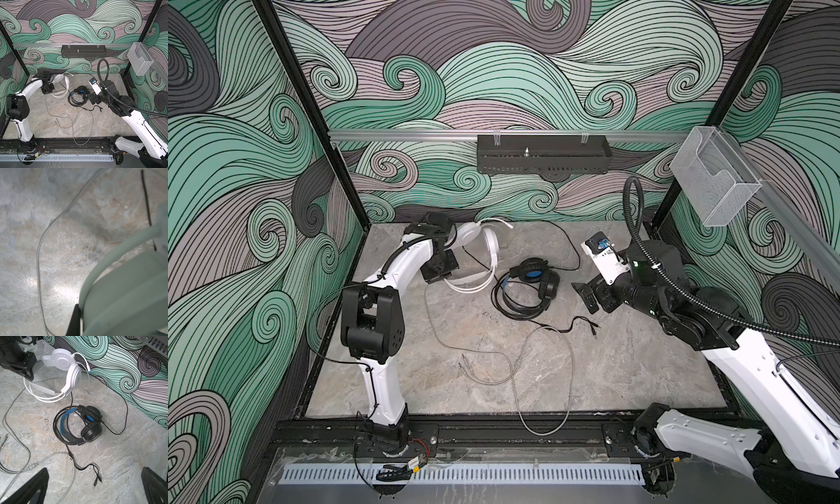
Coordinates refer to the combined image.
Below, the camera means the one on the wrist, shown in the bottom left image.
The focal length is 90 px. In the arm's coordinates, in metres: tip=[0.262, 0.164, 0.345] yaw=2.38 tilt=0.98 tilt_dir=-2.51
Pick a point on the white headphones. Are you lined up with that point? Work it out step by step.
White headphones: at (72, 374)
Going straight down, the gripper lands at: (72, 473)
Error right in the picture ≈ -0.043 m
Error up in the picture ≈ 0.292 m
Picture right, in the arm's axes = (cos(yaw), sin(yaw)) = (cos(2.38), sin(2.38)) = (-0.724, 0.690)
Picture up, in the arm's axes = (-sin(yaw), cos(yaw)) = (-0.690, -0.724)
Move = error right * picture right + error up * picture up = -0.043 * (-0.724, 0.690) + 0.292 * (-0.690, -0.724) = (-0.170, -0.241) m
New position = tip + move = (0.262, 0.164) + (-0.170, -0.241) = (0.092, -0.077) m
Distance to move = sqrt((-0.170)^2 + (-0.241)^2) = 0.295 m
Lined up (within 0.02 m)? 0.295 >= 0.02, so no
